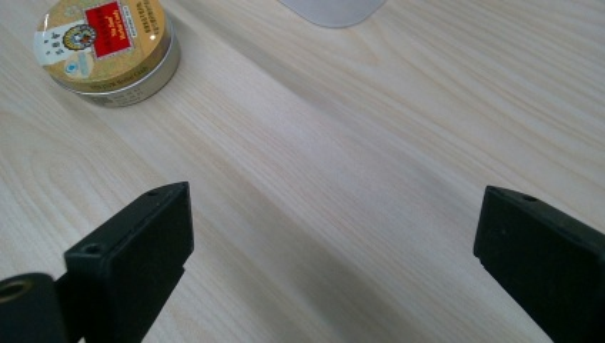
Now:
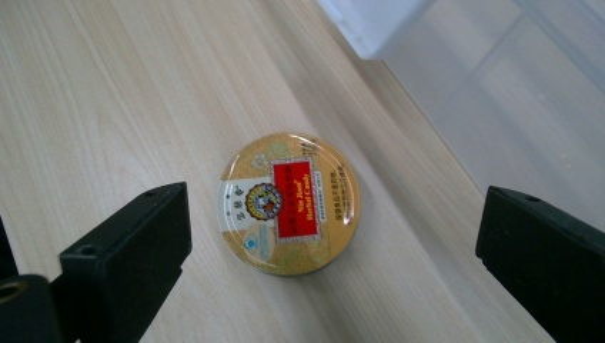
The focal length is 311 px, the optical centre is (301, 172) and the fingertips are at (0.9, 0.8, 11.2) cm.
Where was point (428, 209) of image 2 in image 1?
[244, 29]
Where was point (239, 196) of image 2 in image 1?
[56, 39]
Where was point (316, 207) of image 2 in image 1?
[127, 30]
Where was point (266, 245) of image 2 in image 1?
[85, 65]
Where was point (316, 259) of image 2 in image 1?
[131, 63]
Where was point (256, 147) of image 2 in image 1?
[66, 3]
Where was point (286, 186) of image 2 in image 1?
[98, 22]
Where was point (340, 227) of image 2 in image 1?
[149, 37]
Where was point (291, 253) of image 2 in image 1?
[109, 64]
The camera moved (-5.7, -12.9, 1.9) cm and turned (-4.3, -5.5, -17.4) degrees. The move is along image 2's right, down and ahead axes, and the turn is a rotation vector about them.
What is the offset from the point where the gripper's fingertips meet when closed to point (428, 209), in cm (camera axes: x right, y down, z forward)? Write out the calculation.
Same point in image 1: (244, 29)
Lens distortion: small
With the camera's turn undone = (244, 29) rotated by (4.3, 5.5, 17.4) degrees = (323, -6)
Parallax in y = -6 - 209 = -215 px
Pixels from centre = -6 - 172 = -178 px
Depth = (focal length · move down - pixels from centre · move ahead) / parallax = (311 · (-12.9) - (-178) · 1.9) / (-215) = (-4011.9 - (-338.2)) / (-215) = -3673.7 / (-215) = 17.1 cm
Right of the camera = (x - centre x) · depth / focal length = (428 - 301) · 17.1 / 311 = 7.0 cm
Down from the camera = (y - centre y) · depth / focal length = (209 - 172) · 17.1 / 311 = 2.0 cm
Offset = (right, down, depth) - fingertips = (7.0, 2.0, 17.1) - (0.9, 0.8, 11.2) = (6.1, 1.2, 5.9) cm
If I closed now, would that point be between the fingertips? no
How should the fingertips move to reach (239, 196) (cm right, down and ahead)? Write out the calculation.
Same point in image 1: (56, 39)
Lens distortion: small
With the camera's turn undone = (56, 39) rotated by (4.3, 5.5, 17.4) degrees = (144, -43)
Parallax in y = -43 - 196 = -239 px
Pixels from centre = -43 - 172 = -215 px
Depth = (focal length · move down - pixels from centre · move ahead) / parallax = (311 · (-12.9) - (-215) · 1.9) / (-239) = (-4011.9 - (-408.5)) / (-239) = -3603.4 / (-239) = 15.1 cm
Right of the camera = (x - centre x) · depth / focal length = (239 - 301) · 15.1 / 311 = -3.0 cm
Down from the camera = (y - centre y) · depth / focal length = (196 - 172) · 15.1 / 311 = 1.2 cm
Offset = (right, down, depth) - fingertips = (-3.0, 1.2, 15.1) - (0.9, 0.8, 11.2) = (-3.9, 0.4, 3.9) cm
If I closed now, would that point be between the fingertips? no
